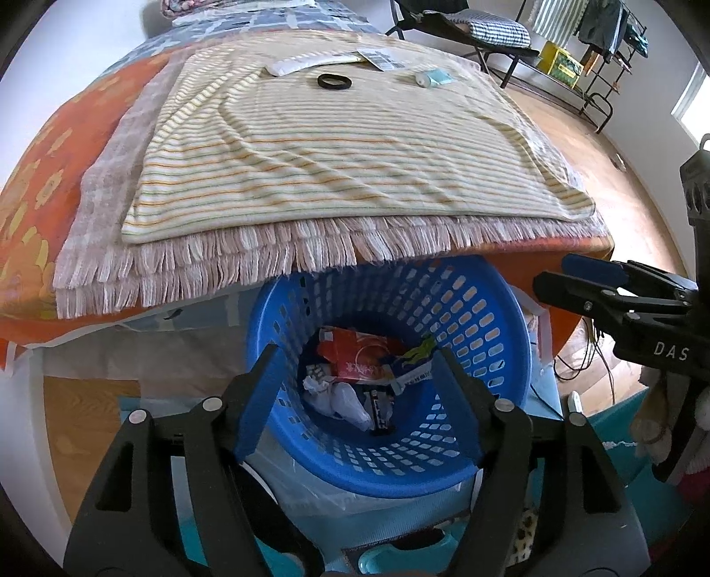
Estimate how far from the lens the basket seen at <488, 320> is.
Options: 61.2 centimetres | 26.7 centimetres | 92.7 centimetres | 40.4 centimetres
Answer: 26.7 centimetres
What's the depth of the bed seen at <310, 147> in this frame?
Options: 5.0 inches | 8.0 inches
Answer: 8.0 inches
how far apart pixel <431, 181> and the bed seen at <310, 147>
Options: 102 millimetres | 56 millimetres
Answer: 102 millimetres
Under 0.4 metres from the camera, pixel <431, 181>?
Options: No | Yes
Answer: Yes
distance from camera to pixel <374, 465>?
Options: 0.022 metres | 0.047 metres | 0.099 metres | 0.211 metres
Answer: 0.211 metres
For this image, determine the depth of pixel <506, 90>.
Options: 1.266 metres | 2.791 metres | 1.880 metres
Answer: 1.266 metres
